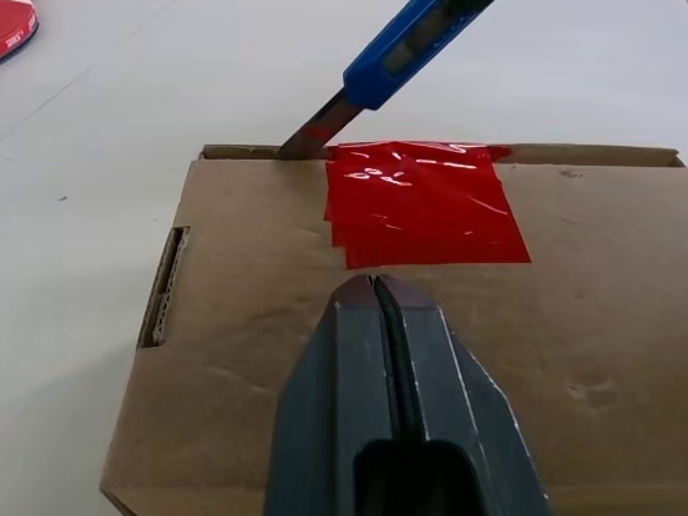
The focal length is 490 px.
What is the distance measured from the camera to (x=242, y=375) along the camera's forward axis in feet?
0.31

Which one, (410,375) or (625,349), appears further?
(625,349)

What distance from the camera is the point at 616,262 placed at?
11.8 centimetres

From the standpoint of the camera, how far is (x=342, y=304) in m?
0.08

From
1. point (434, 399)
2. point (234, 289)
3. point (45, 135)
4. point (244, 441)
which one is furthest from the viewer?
point (45, 135)

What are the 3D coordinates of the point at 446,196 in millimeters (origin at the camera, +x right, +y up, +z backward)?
(27, 17, -133)

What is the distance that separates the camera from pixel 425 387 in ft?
0.20

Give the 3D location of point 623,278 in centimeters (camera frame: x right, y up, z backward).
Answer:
(6.5, -0.5, -11.5)

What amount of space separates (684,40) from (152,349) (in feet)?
1.36

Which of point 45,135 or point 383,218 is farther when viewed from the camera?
point 45,135

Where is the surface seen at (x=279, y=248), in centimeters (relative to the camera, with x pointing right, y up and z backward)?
(-1.6, 0.2, -12.0)

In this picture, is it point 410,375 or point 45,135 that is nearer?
point 410,375

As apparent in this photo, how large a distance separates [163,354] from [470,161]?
9.7 centimetres

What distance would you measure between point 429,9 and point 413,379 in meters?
0.09

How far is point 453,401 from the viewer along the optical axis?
0.06 m

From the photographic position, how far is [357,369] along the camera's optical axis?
0.210 feet

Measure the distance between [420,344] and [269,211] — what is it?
2.83 inches

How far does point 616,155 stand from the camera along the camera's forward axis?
0.477 feet

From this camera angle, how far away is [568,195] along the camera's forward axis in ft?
0.44

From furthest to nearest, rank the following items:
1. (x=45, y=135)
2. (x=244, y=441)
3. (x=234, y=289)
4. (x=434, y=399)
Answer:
(x=45, y=135), (x=234, y=289), (x=244, y=441), (x=434, y=399)

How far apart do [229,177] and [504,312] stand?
0.267 feet

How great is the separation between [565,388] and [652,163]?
87 mm

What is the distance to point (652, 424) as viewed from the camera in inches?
3.54
